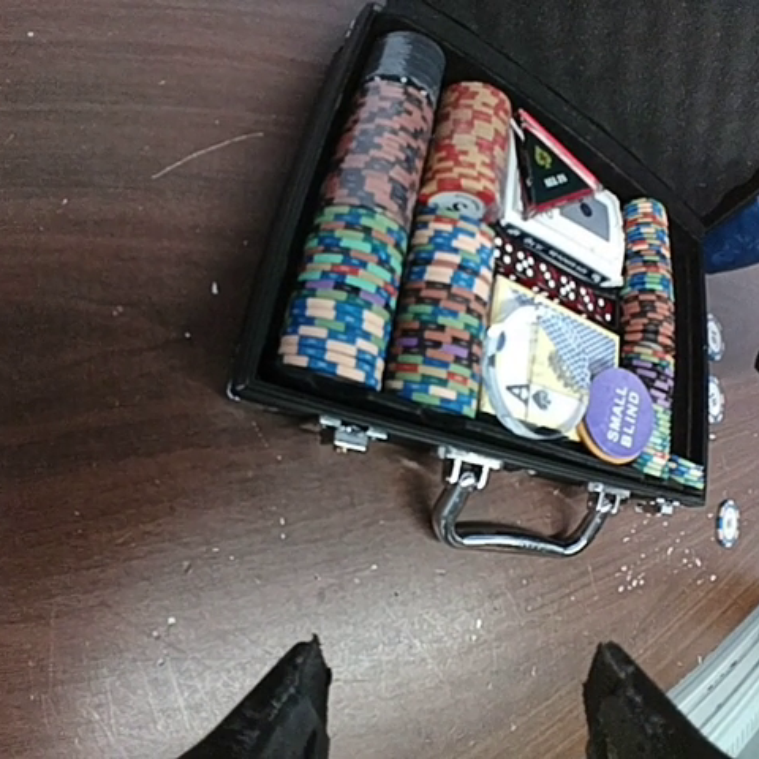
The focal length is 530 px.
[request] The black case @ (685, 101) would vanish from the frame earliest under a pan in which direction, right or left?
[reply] left
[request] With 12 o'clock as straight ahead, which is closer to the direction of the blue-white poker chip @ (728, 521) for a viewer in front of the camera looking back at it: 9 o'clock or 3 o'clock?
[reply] 9 o'clock
